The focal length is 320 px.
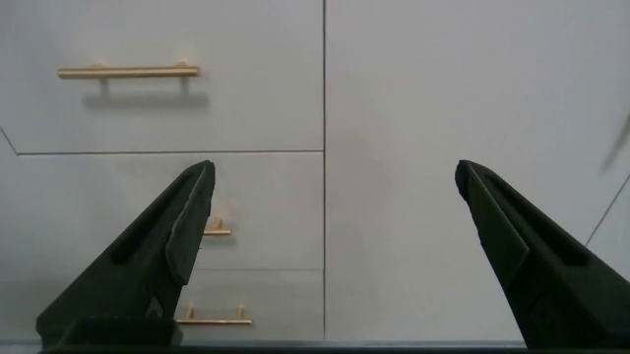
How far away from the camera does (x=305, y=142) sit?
1.304 ft

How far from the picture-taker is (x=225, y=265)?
1.745ft

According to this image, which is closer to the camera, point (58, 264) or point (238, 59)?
point (238, 59)

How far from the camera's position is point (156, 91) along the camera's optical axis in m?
0.358

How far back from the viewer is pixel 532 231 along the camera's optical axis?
0.289 ft

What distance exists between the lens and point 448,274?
1.806 feet

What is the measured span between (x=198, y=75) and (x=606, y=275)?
0.353m

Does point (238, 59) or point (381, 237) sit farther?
point (381, 237)

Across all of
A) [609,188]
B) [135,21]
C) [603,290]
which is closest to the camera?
[603,290]

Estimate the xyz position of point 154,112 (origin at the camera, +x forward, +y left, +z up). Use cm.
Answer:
(37.1, 18.5, 7.4)

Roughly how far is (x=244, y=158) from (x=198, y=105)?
3.36 inches

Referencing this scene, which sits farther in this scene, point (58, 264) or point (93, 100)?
point (58, 264)

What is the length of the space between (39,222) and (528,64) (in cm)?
68.2

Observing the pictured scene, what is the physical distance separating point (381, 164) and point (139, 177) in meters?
0.321

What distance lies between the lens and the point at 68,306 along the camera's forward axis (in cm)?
6.6

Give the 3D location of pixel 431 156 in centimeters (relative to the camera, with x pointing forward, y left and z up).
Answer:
(41.1, -15.1, 2.5)

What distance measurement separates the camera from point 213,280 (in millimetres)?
557

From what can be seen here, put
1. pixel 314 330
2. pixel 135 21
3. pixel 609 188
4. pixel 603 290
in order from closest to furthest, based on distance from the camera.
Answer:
pixel 603 290
pixel 135 21
pixel 609 188
pixel 314 330

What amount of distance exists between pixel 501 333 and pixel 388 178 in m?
0.514

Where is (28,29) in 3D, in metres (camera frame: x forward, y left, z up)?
(0.316, 0.284, 0.146)

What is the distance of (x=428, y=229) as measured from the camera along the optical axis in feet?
1.597

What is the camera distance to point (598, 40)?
0.322 metres

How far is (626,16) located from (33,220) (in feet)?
2.530
